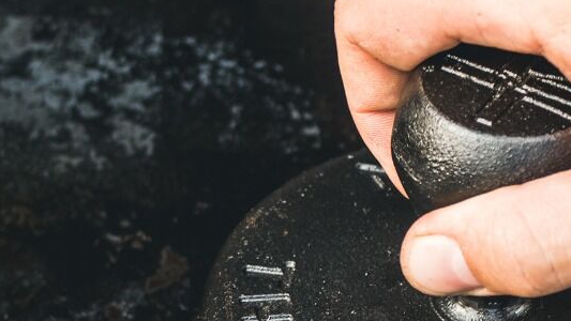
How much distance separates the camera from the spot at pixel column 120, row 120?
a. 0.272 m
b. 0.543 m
b.
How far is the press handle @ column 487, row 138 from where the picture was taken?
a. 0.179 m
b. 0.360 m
b.
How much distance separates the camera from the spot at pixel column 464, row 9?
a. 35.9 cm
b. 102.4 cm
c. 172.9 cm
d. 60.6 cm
a.
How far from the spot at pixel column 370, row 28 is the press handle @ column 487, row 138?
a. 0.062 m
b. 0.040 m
b.
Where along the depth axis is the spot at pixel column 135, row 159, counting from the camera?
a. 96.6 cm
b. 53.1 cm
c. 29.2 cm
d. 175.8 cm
b.
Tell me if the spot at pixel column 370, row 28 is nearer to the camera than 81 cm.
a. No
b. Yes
b.
